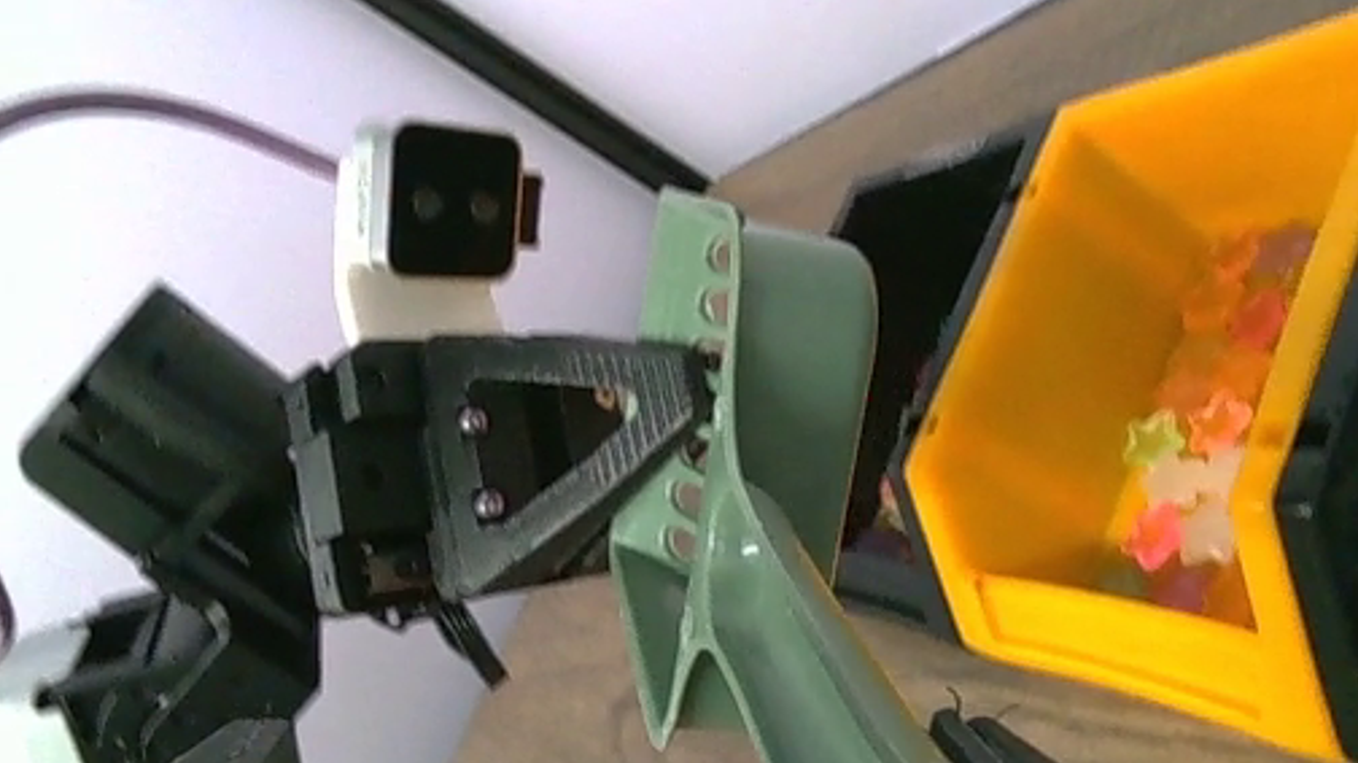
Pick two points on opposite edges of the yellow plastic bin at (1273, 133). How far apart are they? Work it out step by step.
Actual size ≈ 18.3 cm
Edge pixels: (1113, 685), (1201, 63)
Apparent size = √((1201 − 1113)² + (685 − 63)²) = 628 px
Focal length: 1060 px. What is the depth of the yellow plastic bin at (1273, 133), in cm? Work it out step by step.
Distance = focal length × actual size / apparent size = 1060 × 18.3 / 628 = 30.9 cm
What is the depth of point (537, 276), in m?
0.89
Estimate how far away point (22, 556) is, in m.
0.71
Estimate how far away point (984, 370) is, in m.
0.34
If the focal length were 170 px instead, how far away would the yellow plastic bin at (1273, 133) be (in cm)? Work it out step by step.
Distance = focal length × actual size / apparent size = 170 × 18.3 / 628 = 5.0 cm
